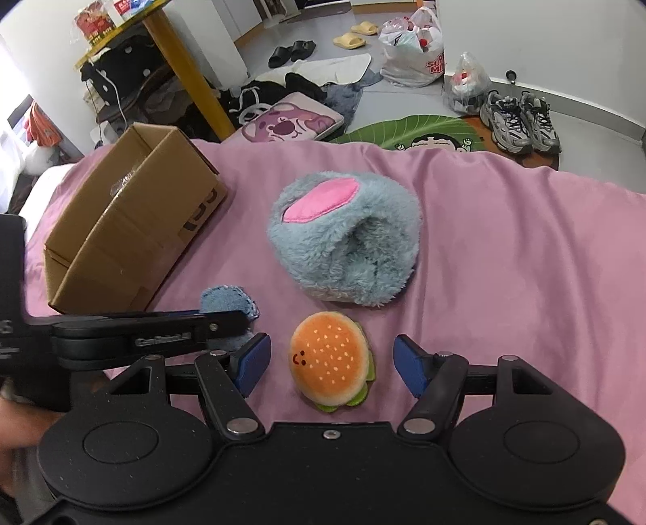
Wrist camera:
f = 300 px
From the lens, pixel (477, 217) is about 20.4 centimetres away.
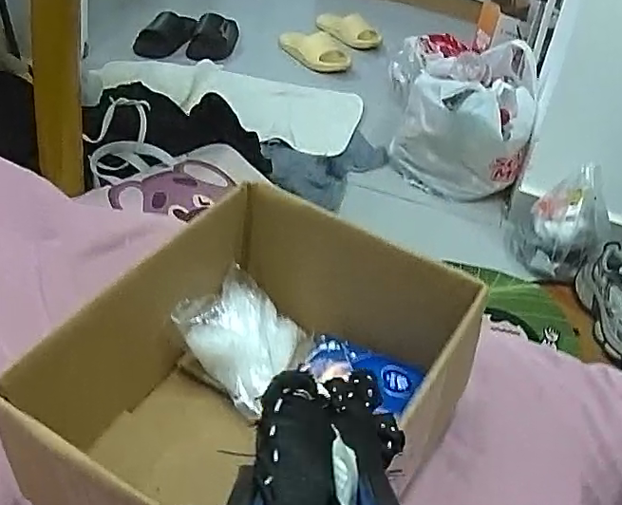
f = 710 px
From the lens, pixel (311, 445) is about 13.9 centimetres away.
